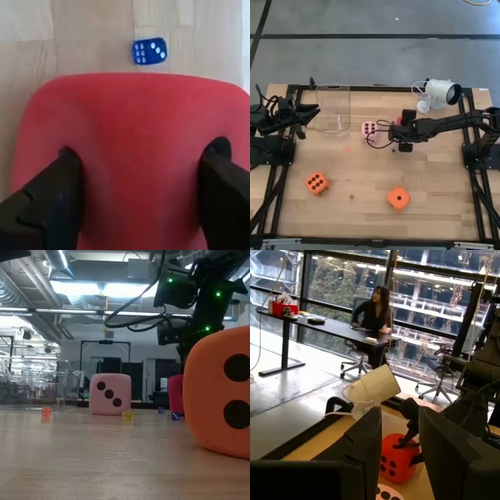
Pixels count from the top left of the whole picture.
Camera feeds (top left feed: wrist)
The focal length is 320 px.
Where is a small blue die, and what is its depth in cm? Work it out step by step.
Location: (149, 51)
Endpoints: (149, 38), (149, 65)
Apparent size = 65 - 38 = 27 px
Real size: about 1.3 cm
Distance = focal length * real size / apparent size = 320 * 1.3 / 27 = 15.4 cm
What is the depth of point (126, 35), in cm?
15.9
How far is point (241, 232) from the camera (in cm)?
7.1
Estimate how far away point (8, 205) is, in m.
0.067
